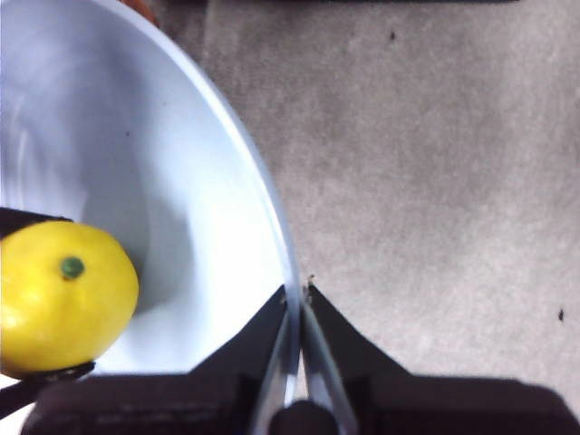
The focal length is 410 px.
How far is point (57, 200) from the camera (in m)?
0.191
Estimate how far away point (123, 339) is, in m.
0.189
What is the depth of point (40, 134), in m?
0.181
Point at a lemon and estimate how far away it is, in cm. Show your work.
Location: (69, 289)
Edge pixels: (69, 222), (69, 366)
Span in the image = 366 - 222 = 144 px
Actual span ≈ 5.7 cm
Depth = focal length × actual span / span in the image = 410 × 5.7 / 144 = 16.2 cm
